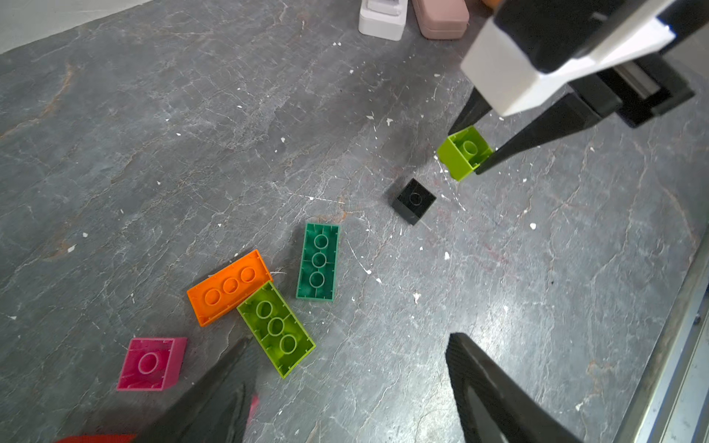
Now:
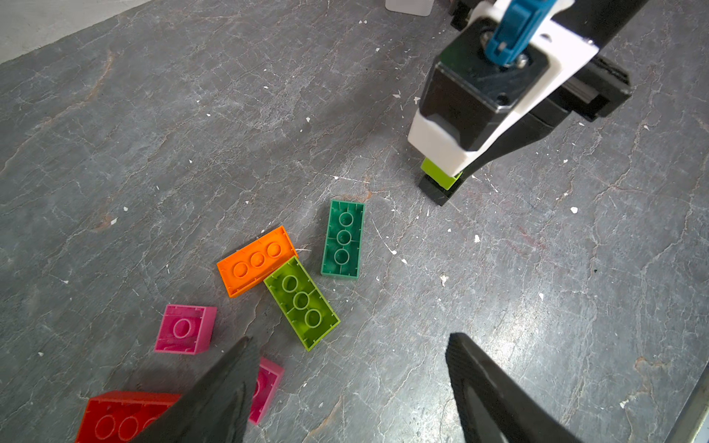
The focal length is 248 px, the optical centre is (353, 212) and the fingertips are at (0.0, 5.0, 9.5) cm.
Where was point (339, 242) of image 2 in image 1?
[314, 264]
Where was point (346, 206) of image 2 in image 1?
[322, 228]
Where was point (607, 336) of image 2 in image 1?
[563, 343]
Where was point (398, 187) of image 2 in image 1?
[373, 207]
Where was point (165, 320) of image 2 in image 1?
[129, 355]
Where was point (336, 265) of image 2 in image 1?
[311, 288]
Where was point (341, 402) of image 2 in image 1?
[317, 428]
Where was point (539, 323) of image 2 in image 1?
[504, 334]
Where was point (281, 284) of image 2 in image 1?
[255, 310]
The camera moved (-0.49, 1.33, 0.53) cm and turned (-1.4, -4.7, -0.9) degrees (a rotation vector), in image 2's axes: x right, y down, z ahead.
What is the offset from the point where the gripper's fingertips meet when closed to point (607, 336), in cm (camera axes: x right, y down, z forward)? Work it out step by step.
Match in image 1: (563, 343)
Lens distortion: small, but non-square pixels can throw off triangulation
Estimated depth ≈ 21.6 cm
Right of the camera ≈ 22.1 cm
Down from the camera ≈ 10.2 cm
Offset = (right, down, depth) - fingertips = (22.1, 10.2, 21.6) - (0.0, 5.0, 9.5) = (22.1, 5.2, 12.1) cm
Between the fingers? no
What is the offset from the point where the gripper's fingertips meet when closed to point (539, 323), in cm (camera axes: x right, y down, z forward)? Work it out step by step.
Match in image 1: (504, 334)
Lens distortion: small, but non-square pixels can throw off triangulation
Estimated depth ≈ 21.9 cm
Right of the camera ≈ 16.4 cm
Down from the camera ≈ 9.2 cm
Offset = (right, down, depth) - fingertips = (16.4, 9.2, 21.9) - (0.0, 5.0, 9.5) = (16.4, 4.2, 12.4) cm
Between the fingers? no
